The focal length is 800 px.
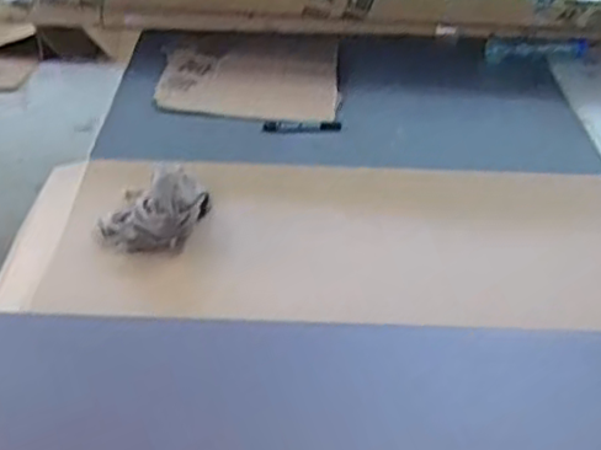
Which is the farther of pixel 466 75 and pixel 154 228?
pixel 466 75

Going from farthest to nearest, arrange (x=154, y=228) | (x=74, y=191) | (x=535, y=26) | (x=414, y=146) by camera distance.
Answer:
(x=535, y=26) → (x=414, y=146) → (x=74, y=191) → (x=154, y=228)

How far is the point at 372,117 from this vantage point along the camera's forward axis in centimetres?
135.5

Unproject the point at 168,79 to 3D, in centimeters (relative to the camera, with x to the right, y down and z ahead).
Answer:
(-24.7, -27.2, 147.4)

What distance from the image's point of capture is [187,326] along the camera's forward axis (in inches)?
41.84

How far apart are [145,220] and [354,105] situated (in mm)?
491

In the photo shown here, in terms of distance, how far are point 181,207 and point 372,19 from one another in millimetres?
637

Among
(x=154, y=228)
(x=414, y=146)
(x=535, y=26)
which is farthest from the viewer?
(x=535, y=26)

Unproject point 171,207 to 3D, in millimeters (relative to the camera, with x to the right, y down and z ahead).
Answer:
(-170, -24, 1044)

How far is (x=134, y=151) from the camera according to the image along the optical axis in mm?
1311

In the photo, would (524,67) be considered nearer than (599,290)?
No

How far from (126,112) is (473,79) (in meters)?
0.689

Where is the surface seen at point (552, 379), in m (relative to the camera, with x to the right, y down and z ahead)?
(0.328, 0.202, 1.054)

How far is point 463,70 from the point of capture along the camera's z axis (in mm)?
1580

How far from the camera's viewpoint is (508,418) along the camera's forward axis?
3.572ft

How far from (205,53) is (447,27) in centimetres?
49.2

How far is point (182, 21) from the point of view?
5.233ft

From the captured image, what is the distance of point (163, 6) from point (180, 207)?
677mm

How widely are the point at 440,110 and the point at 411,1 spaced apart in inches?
10.69

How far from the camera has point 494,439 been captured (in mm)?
1096

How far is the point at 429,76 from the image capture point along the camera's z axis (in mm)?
1582

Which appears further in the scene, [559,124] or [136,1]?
[136,1]

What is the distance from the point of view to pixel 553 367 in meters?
1.053
